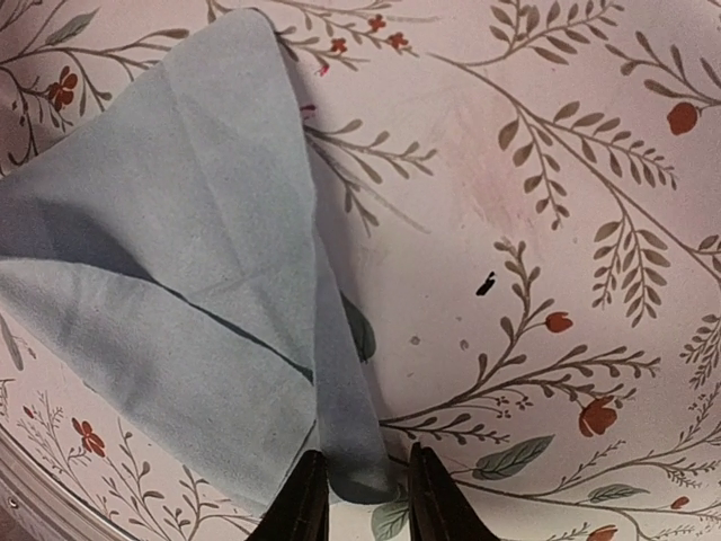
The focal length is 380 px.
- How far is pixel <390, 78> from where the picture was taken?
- 76 millimeters
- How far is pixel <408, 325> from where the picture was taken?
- 87 millimeters
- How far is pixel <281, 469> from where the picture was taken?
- 100 millimeters
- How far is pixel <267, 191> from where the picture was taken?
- 85 millimeters
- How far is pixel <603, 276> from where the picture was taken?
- 77 millimeters
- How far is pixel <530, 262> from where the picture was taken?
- 80 millimeters
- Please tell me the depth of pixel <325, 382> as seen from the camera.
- 92 millimeters
